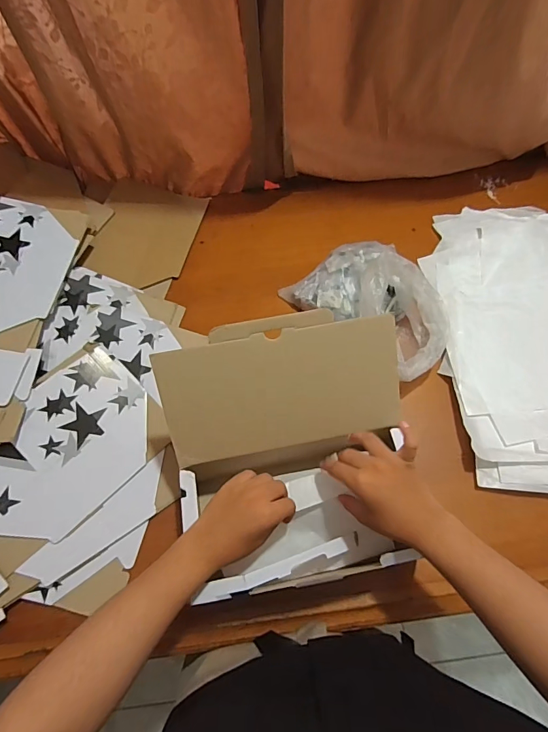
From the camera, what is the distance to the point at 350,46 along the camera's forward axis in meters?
0.620

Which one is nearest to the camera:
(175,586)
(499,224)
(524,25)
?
(175,586)

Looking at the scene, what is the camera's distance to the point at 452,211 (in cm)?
79.1

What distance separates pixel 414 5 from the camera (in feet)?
1.811

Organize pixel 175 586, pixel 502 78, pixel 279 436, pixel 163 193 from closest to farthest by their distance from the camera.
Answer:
pixel 175 586
pixel 279 436
pixel 502 78
pixel 163 193

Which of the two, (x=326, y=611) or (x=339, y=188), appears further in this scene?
(x=339, y=188)

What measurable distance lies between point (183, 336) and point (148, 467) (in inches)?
8.59

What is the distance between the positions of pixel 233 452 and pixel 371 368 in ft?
0.634

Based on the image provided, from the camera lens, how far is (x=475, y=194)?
31.90 inches

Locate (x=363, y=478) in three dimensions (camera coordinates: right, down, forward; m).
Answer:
(0.093, 0.116, 0.407)

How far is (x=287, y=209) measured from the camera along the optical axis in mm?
817

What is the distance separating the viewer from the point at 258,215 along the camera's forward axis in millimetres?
811

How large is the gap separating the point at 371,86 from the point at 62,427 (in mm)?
732

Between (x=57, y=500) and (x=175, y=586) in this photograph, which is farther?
(x=57, y=500)

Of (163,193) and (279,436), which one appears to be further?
(163,193)

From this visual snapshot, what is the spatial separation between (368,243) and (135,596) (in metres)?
0.601

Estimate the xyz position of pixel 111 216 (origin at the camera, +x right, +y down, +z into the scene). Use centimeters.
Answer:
(-31.2, -28.7, 75.9)

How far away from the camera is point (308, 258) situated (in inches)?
30.61

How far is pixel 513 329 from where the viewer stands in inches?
24.85

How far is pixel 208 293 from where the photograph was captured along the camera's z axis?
0.734 metres

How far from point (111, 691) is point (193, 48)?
76.6 cm

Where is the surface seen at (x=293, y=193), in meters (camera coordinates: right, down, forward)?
(0.041, -0.366, 0.841)

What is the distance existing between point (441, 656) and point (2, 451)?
1.207 meters
